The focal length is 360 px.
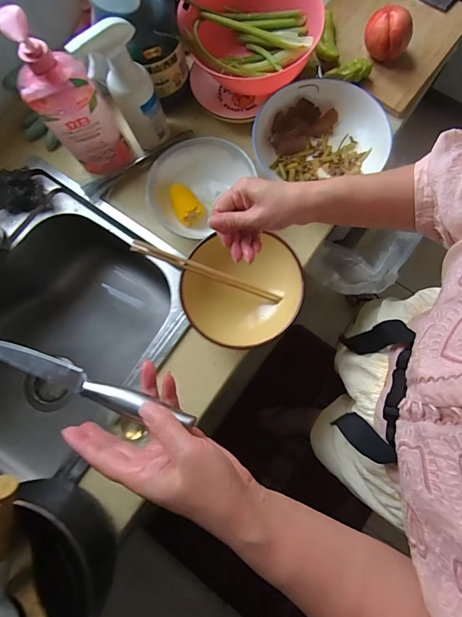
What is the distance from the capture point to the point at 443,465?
234mm

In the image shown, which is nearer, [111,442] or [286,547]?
[286,547]

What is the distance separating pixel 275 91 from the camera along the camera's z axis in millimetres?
586

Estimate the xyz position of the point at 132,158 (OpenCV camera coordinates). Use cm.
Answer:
(-17.4, -27.3, 64.8)

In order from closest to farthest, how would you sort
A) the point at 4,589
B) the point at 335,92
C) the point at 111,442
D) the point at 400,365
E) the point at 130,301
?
the point at 111,442
the point at 400,365
the point at 4,589
the point at 335,92
the point at 130,301

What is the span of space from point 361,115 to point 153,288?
0.525 m

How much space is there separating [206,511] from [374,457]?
0.211 metres

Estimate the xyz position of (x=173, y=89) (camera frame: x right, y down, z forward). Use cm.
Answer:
(-9.5, -37.4, 59.4)

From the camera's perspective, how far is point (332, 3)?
61.7 cm

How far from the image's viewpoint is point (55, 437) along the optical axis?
826 millimetres

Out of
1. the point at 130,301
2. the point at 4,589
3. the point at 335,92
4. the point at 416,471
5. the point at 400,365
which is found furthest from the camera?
the point at 130,301

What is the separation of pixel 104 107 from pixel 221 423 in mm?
970

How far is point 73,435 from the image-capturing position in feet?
1.076

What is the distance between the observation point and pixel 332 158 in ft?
1.963

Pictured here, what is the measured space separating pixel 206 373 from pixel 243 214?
28.4 centimetres

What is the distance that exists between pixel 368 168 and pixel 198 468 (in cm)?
54.2

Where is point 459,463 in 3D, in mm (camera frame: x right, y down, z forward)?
(143, 95, 222)

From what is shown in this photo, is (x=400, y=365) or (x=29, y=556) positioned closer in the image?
(x=400, y=365)

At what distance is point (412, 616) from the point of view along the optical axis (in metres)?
0.267

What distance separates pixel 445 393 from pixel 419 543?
0.119m

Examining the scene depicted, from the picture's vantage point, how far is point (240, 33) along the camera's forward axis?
580mm

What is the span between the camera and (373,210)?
14.95 inches

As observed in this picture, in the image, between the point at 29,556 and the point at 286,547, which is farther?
the point at 29,556
